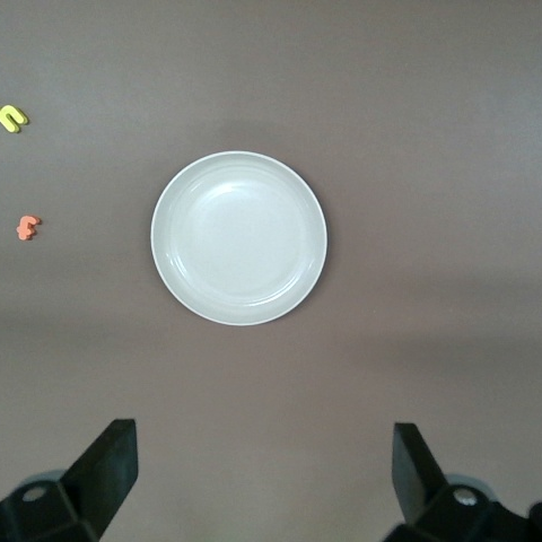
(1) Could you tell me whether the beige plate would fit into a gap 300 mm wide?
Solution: yes
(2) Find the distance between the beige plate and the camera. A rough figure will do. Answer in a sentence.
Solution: It's about 513 mm away.
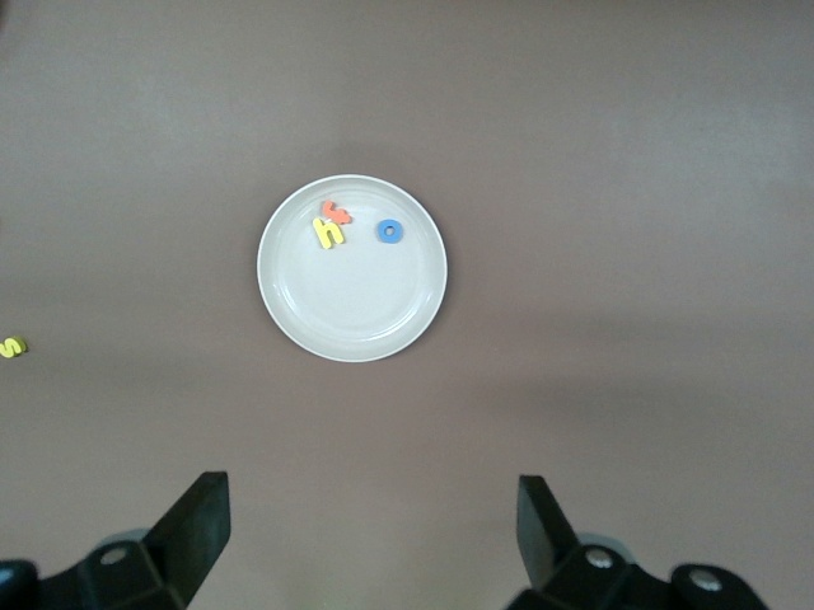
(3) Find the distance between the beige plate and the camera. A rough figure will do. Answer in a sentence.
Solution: It's about 546 mm away.
